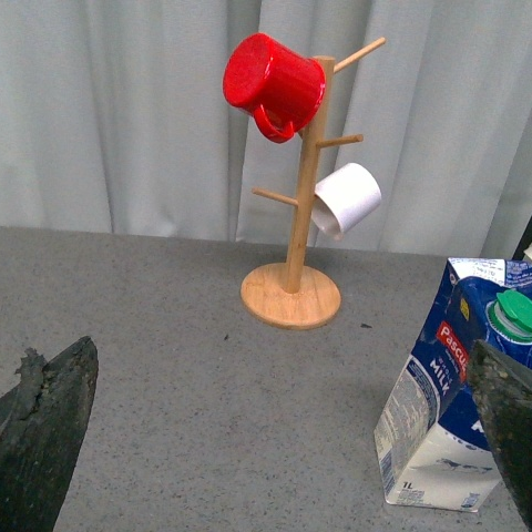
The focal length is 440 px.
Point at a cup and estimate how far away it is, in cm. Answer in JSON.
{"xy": [347, 194], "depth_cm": 50.1}
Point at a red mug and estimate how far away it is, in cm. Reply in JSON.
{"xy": [276, 83], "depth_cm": 38.0}
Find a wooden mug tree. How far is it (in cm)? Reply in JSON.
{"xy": [286, 294], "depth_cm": 57.6}
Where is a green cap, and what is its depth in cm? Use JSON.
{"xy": [515, 315], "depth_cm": 25.8}
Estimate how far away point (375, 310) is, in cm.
57.6
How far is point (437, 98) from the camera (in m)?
0.58
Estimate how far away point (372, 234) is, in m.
0.69
